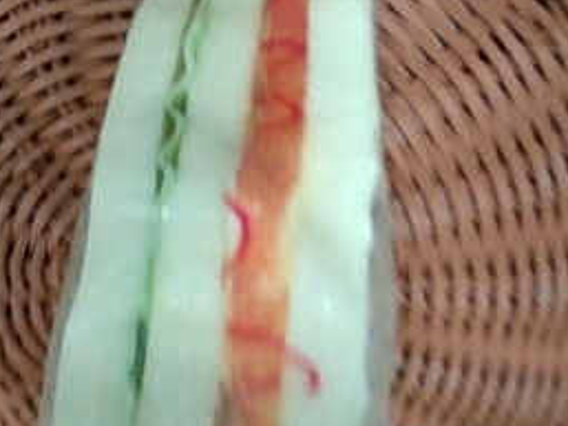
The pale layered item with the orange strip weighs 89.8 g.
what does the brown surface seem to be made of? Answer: woven wicker or rattan
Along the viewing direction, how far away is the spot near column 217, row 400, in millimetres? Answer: 141
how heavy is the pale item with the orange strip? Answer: It weighs 89.8 g.
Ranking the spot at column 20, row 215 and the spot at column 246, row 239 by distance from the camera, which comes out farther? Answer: spot at column 20, row 215
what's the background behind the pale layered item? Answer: It's a brown woven surface, like wickerwork.
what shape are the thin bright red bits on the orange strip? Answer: thin and curved
